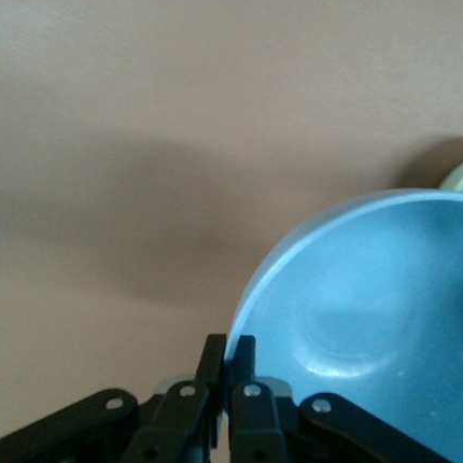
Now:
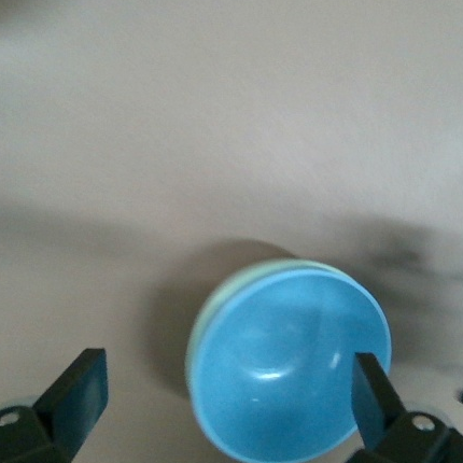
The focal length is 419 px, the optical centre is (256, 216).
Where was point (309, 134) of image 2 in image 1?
out of view
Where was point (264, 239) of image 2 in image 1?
[459, 131]
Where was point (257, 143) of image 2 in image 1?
[453, 44]
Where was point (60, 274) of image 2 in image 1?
[297, 172]
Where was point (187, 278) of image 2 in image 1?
[395, 170]
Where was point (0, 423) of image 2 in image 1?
on the gripper
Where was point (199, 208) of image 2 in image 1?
[405, 107]
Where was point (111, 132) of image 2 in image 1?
[334, 48]
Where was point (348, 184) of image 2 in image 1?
out of view
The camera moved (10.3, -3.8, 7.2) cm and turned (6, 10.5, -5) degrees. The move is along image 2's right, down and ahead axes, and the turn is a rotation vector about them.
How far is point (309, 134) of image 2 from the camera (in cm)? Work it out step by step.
Same point in image 1: out of view, so can't triangulate
Depth by eye ≈ 30.3 cm
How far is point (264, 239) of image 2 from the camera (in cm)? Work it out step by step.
Same point in image 1: (459, 131)
Lens distortion: small
Corrected for the turn = (459, 131) rotated by (-6, -10.5, 5) degrees = (373, 193)
Shift in x = 373 − 264 = 109 px
Pixels from centre = 373 − 256 = 117 px
Depth = (focal length × move right − pixels from centre × move ahead) / shift = (419 × 10.3 − 117 × 7.2) / 109 = (4315.7 − 842.4) / 109 = 3473.3 / 109 = 31.9 cm
